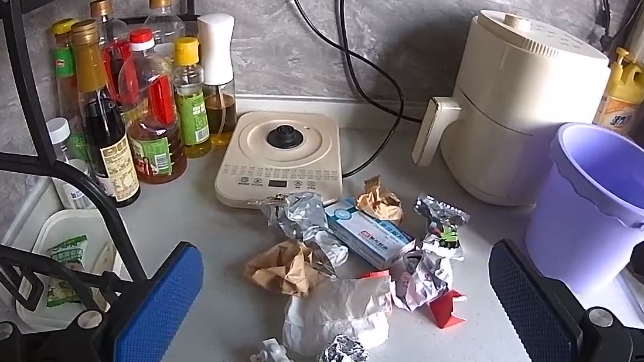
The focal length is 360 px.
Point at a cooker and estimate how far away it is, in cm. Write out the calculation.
Location: (280, 158)
Edge pixels: (220, 162), (340, 153)
Size in pixels = √((340 - 220)² + (162 - 153)²) = 120 px
Physical size ≈ 17.6 cm
Depth = focal length × physical size / size in pixels = 360 × 17.6 / 120 = 52.8 cm
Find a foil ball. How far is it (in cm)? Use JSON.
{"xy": [342, 360], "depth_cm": 27.1}
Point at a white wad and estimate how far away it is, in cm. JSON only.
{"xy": [336, 313], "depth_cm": 31.3}
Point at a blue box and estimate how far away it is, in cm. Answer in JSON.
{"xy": [371, 237], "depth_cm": 40.4}
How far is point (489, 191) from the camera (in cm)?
49.4
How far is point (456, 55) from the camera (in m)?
0.619
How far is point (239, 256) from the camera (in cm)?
39.7
